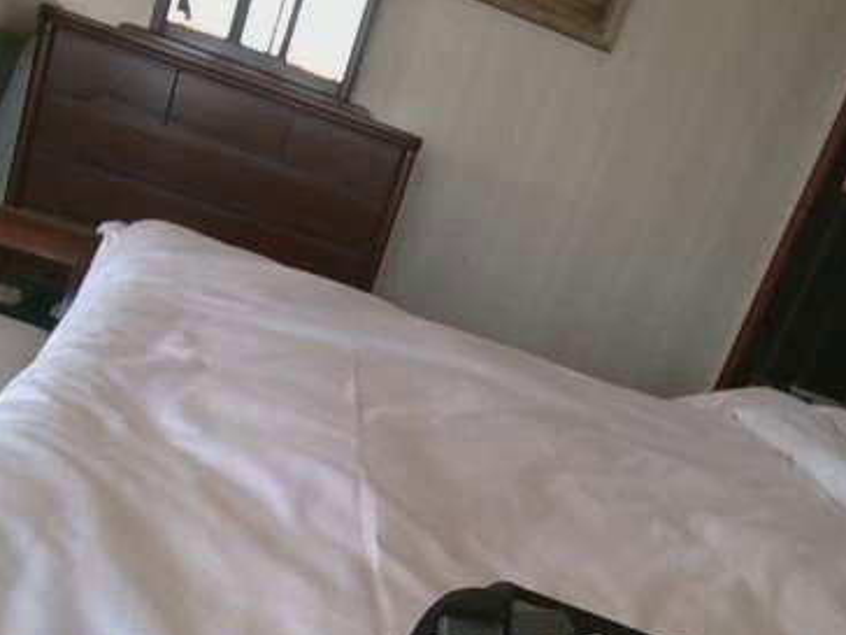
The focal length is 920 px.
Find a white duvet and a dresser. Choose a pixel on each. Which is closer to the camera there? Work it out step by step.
White duvet: pixel (245, 464), depth ≈ 74.0 cm
Dresser: pixel (142, 126), depth ≈ 272.5 cm
Depths: 74.0 < 272.5
Closer to the camera: white duvet
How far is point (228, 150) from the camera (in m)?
2.789
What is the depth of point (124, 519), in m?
0.594
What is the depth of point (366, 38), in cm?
318.4
